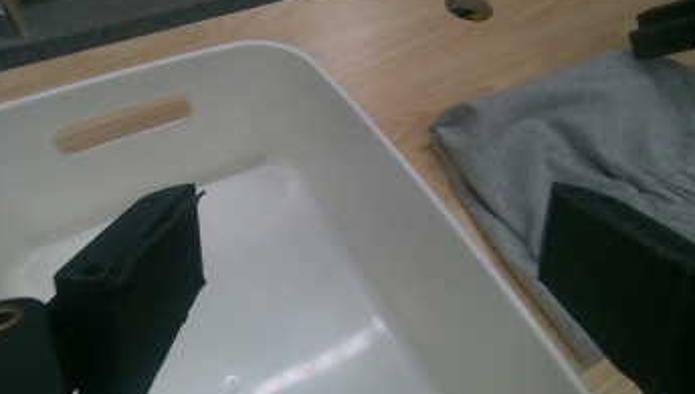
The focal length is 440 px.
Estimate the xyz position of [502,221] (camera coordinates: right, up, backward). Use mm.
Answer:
(98, -15, -286)

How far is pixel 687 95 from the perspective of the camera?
0.330 m

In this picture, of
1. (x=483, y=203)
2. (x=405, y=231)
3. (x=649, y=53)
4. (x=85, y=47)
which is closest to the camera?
(x=405, y=231)

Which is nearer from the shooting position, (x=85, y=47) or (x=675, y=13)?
(x=675, y=13)

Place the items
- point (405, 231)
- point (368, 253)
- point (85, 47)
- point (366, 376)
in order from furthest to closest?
1. point (85, 47)
2. point (368, 253)
3. point (366, 376)
4. point (405, 231)

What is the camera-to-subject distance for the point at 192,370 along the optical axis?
0.737 feet

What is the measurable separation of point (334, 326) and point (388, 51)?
0.824 feet

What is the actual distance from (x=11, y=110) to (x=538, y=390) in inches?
9.85

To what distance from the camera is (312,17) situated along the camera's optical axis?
40.8 cm

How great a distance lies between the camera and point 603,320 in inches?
3.17

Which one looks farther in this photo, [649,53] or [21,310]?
[649,53]

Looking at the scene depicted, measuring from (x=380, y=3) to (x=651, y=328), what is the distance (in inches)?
16.55

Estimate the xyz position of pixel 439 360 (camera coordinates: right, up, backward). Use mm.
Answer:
(46, -82, -227)

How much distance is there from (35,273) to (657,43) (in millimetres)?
455

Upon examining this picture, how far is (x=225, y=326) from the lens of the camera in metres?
0.239

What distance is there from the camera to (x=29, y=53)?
1168 mm

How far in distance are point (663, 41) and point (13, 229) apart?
0.456m

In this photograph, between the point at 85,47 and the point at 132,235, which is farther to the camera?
the point at 85,47

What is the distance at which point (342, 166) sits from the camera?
241mm

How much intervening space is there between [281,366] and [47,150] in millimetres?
164

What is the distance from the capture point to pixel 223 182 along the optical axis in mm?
292

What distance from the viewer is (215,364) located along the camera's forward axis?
0.747ft

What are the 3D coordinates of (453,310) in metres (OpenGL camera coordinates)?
(0.047, -0.050, -0.199)
